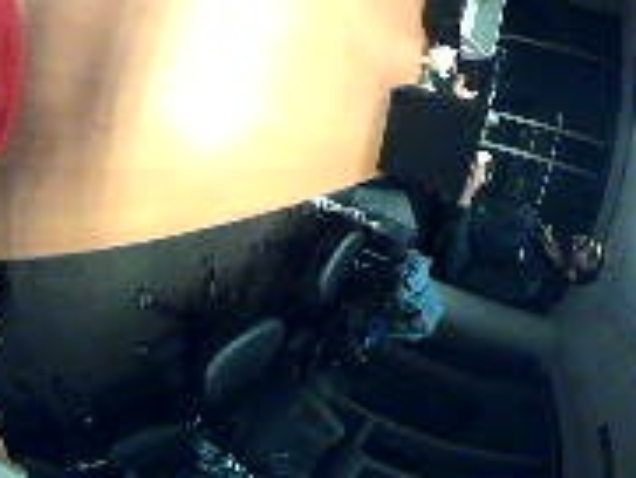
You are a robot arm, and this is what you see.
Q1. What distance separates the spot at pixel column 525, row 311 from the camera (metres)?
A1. around 3.153 metres

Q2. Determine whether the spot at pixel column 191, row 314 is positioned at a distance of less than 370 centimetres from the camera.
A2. yes

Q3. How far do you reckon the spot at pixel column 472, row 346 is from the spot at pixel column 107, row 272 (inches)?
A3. around 143.9 inches

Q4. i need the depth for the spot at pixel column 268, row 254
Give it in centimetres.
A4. around 204.5 centimetres

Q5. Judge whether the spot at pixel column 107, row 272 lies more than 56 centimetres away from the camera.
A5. yes

